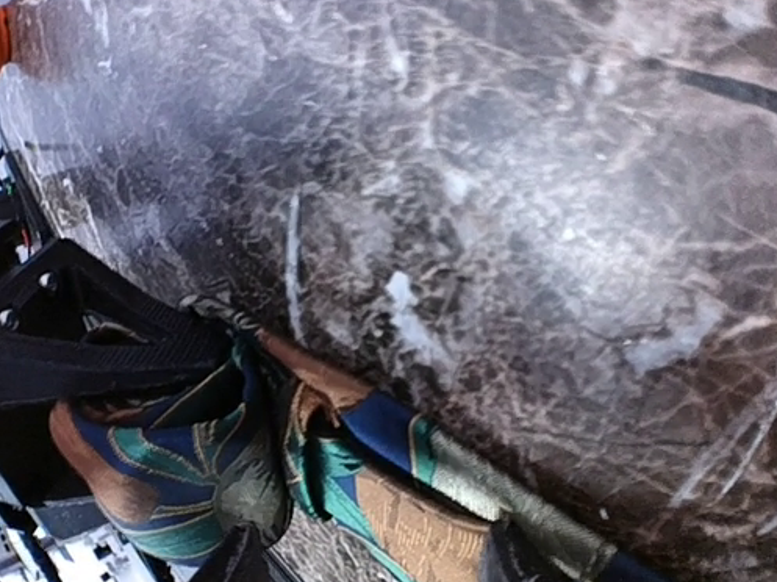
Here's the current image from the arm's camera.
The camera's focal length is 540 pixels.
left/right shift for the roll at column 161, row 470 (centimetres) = left: 4.9
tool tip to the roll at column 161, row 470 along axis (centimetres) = 1.9
